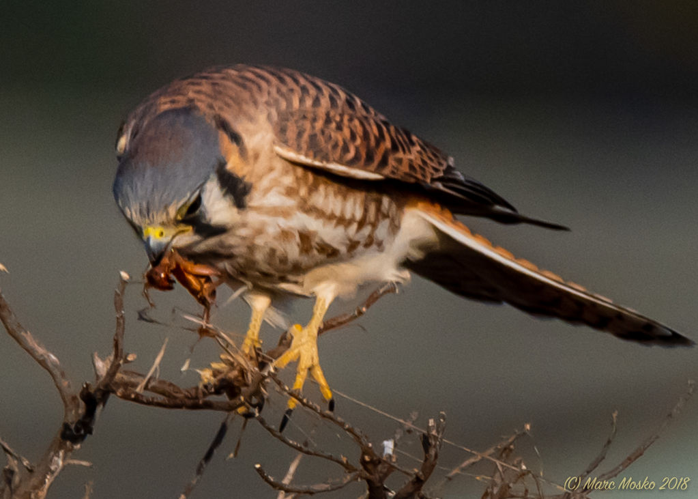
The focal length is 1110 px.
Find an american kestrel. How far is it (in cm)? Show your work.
Pixel: (323, 207)
Endpoints: (118, 140), (692, 341)
Size in pixels = √((692 − 118)² + (341 − 140)²) = 608 px
True size ≈ 23.0 cm
Depth = focal length × true size / size in pixels = 1110 × 23.0 / 608 = 42.0 cm
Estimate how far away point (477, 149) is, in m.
0.452
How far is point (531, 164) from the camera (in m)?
0.453
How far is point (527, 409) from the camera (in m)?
0.446
